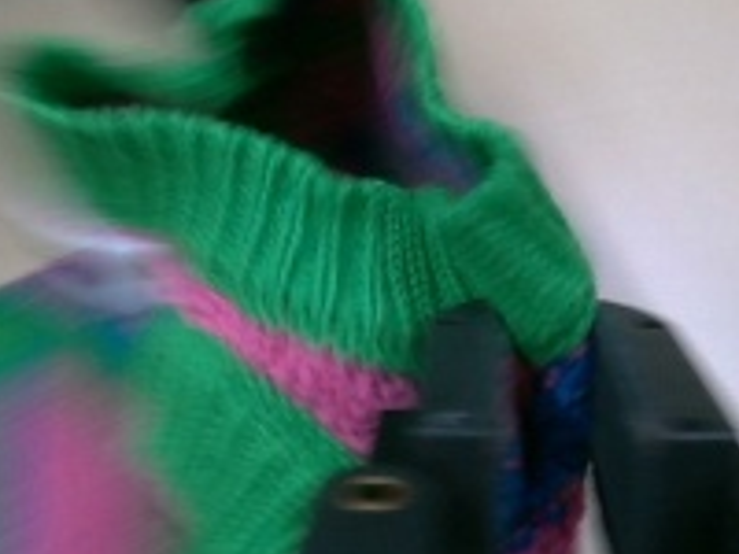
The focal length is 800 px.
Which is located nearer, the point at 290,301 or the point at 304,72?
the point at 290,301

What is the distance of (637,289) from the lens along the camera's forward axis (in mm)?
208

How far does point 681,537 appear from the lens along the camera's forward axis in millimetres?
71

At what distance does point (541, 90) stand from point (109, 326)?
0.479 feet

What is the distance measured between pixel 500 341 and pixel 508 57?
188 millimetres

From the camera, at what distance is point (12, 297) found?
243 mm

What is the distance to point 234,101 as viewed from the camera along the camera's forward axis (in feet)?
0.498

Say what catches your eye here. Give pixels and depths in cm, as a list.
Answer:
- hat (290,234): 12.0 cm

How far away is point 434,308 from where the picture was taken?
0.106m

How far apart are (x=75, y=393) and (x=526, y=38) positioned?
0.174 meters

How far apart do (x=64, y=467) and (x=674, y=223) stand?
0.173 m

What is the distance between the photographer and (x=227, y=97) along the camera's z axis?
0.151 metres

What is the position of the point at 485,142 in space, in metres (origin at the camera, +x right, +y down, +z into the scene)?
(0.018, -0.020, 0.118)

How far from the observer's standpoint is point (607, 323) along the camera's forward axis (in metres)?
0.097

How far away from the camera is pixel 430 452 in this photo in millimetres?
74

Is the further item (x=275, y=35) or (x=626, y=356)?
(x=275, y=35)

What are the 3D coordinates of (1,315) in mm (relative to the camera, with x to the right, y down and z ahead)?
(-104, 11, 240)
